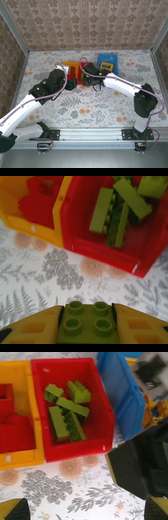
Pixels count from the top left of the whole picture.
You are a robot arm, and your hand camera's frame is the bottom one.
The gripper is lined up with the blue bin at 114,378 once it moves 5.9 cm to the right and 0.1 cm up.
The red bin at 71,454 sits 24.4 cm from the gripper's fingertips.
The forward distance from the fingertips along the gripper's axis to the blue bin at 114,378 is 33.0 cm.
